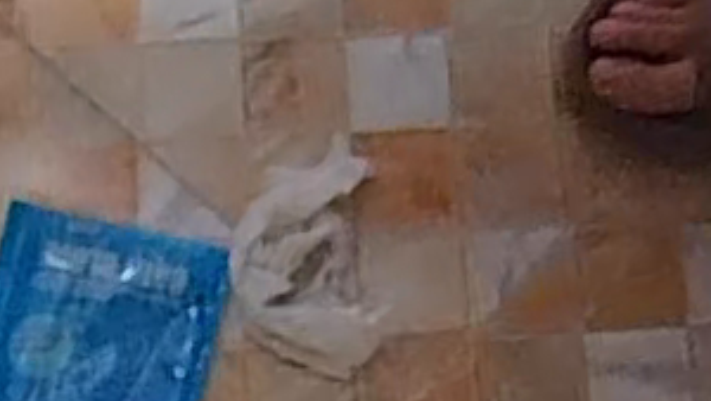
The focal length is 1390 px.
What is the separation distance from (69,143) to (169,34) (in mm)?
78

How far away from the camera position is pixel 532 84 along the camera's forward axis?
2.327ft

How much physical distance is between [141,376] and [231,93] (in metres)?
0.151

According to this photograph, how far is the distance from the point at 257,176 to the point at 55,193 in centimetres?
10.0

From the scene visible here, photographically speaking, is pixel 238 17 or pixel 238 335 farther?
pixel 238 17

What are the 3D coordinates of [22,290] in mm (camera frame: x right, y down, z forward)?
(-160, 43, 660)

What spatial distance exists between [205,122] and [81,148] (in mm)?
63

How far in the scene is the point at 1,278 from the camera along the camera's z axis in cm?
66.1

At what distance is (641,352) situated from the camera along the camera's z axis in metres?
0.678

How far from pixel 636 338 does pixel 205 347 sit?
0.210 metres

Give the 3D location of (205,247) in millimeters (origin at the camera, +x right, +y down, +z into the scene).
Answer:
(-73, 23, 669)

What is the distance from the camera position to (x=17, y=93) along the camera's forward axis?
685mm

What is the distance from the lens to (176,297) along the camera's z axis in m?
0.661

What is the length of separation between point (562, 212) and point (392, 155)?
0.089 m

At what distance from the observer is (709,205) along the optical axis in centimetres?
68.2

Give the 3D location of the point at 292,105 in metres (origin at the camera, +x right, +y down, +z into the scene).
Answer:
(-0.032, -0.048, 0.700)

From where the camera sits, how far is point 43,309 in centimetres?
65.7

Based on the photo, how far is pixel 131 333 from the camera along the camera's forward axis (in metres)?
0.655

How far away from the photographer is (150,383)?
2.131 feet
